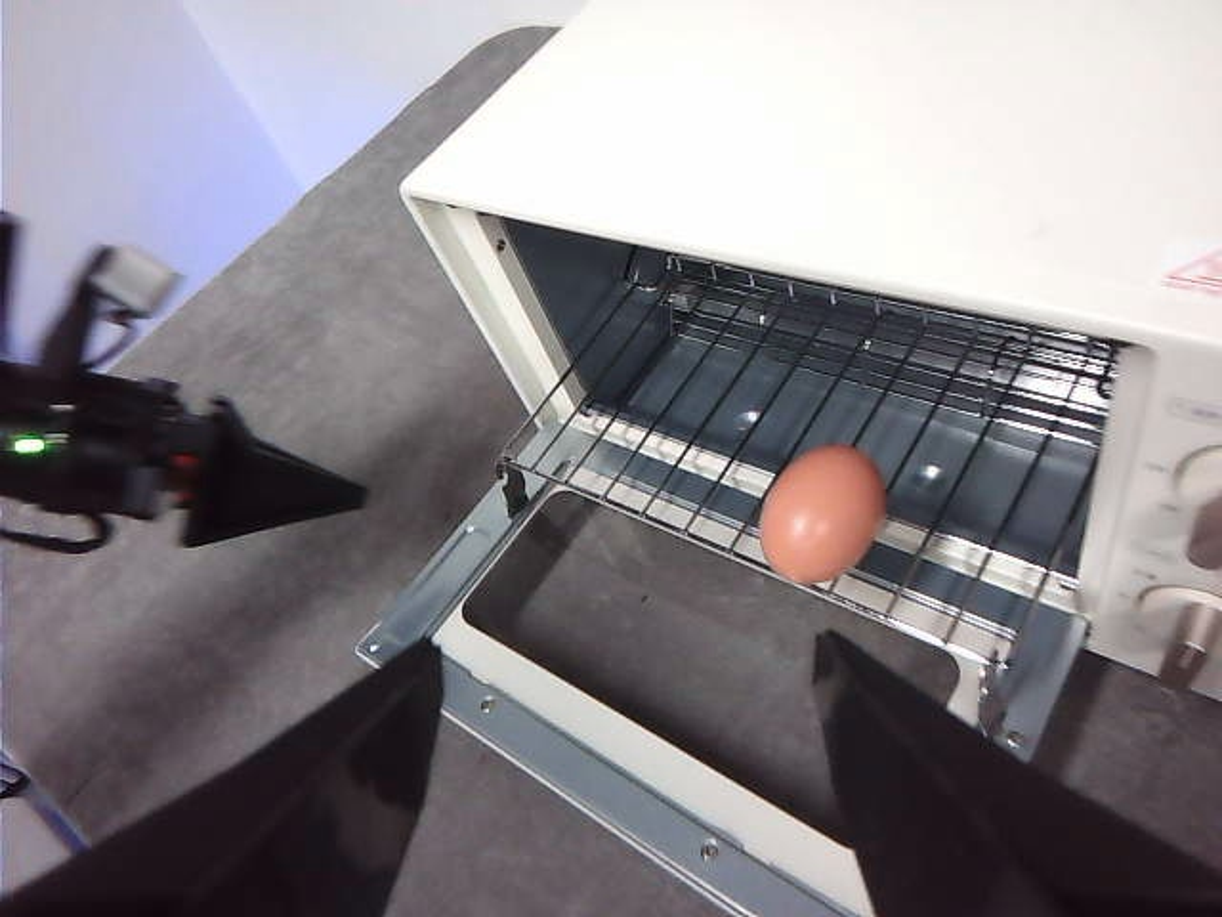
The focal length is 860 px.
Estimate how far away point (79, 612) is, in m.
0.565
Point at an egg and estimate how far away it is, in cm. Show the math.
Location: (825, 505)
Endpoints: (789, 578), (854, 447)
Apparent size = sqrt((854 - 789)^2 + (578 - 447)^2) = 146 px
Physical size ≈ 6.1 cm
Distance = focal length * physical size / apparent size = 860 * 6.1 / 146 = 35.9 cm
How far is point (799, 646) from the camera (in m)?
0.411
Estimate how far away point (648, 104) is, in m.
0.351
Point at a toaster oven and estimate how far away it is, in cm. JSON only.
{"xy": [739, 237], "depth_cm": 28.0}
